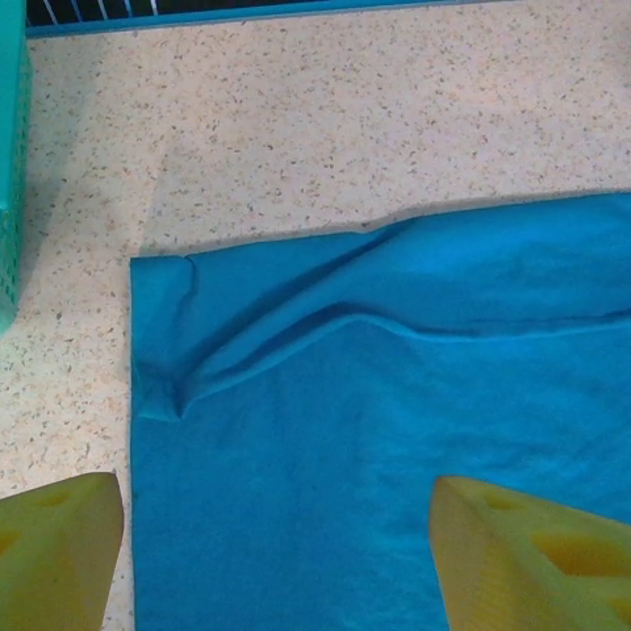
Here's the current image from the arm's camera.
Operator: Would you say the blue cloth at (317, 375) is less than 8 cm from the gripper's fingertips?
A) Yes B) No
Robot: B
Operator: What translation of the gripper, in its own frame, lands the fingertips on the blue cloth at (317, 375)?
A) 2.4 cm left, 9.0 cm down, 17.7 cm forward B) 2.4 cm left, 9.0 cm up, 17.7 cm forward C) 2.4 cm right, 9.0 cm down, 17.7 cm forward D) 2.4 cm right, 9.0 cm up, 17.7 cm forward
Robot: C
